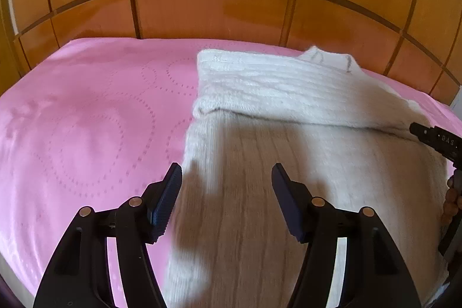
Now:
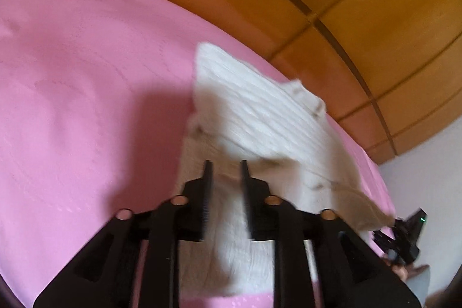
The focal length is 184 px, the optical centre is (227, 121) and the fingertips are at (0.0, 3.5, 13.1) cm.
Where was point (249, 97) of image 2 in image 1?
[252, 74]
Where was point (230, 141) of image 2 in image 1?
[230, 112]
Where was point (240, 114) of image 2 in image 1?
[240, 88]
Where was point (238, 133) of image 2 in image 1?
[238, 103]
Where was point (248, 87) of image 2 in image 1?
[250, 67]
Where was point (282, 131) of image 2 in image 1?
[296, 90]
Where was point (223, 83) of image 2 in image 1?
[223, 73]
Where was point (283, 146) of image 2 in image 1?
[299, 101]
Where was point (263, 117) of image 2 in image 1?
[269, 84]
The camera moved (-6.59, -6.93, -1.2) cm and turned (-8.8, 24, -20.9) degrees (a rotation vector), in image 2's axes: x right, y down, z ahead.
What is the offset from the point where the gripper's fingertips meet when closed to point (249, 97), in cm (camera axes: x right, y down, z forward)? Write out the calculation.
Match in image 1: (252, 74)
Lens distortion: small
Without the rotation = (252, 74) rotated by (8.8, -24, 20.9) degrees = (196, 40)
Parallax in y = 40 − 97 = -57 px
Pixels from centre = 40 − 121 = -81 px
Depth = (focal length × move down − pixels from centre × move ahead) ÷ parallax = (184 × (-6.93) − (-81) × (-1.2)) ÷ (-57) = (-1275.12 − 97.2) ÷ (-57) = -1372.32 ÷ (-57) = 24.1 cm
Right of the camera = (x − centre x) × depth ÷ focal length = (249 − 227) × 24.1 ÷ 184 = 2.9 cm
Down from the camera = (y − centre y) × depth ÷ focal length = (97 − 121) × 24.1 ÷ 184 = -3.1 cm
From the fingertips = (right, down, depth) − fingertips = (2.9, -3.1, 24.1) − (0.0, 3.5, 13.1) = (2.9, -6.6, 11.0) cm
If I closed now, would that point be between the fingertips? no
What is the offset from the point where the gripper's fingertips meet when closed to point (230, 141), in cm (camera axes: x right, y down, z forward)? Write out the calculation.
Match in image 1: (230, 112)
Lens distortion: small
Without the rotation = (230, 112) rotated by (8.8, -24, 20.9) degrees = (159, 68)
Parallax in y = 68 − 141 = -73 px
Pixels from centre = 68 − 121 = -53 px
Depth = (focal length × move down − pixels from centre × move ahead) ÷ parallax = (184 × (-6.93) − (-53) × (-1.2)) ÷ (-73) = (-1275.12 − 63.6) ÷ (-73) = -1338.72 ÷ (-73) = 18.3 cm
Right of the camera = (x − centre x) × depth ÷ focal length = (230 − 227) × 18.3 ÷ 184 = 0.3 cm
Down from the camera = (y − centre y) × depth ÷ focal length = (141 − 121) × 18.3 ÷ 184 = 2.0 cm
From the fingertips = (right, down, depth) − fingertips = (0.3, 2.0, 18.3) − (0.0, 3.5, 13.1) = (0.3, -1.5, 5.2) cm
If I closed now, would that point be between the fingertips? no
